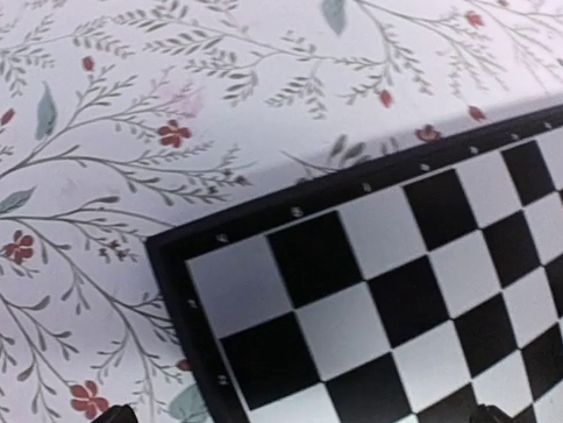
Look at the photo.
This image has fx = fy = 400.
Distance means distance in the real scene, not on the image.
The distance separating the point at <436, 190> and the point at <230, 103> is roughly 10.4 centimetres.
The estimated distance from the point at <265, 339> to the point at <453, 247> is 9.1 centimetres.
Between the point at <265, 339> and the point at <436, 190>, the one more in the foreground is the point at <265, 339>.
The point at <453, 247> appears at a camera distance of 16.6 centimetres.
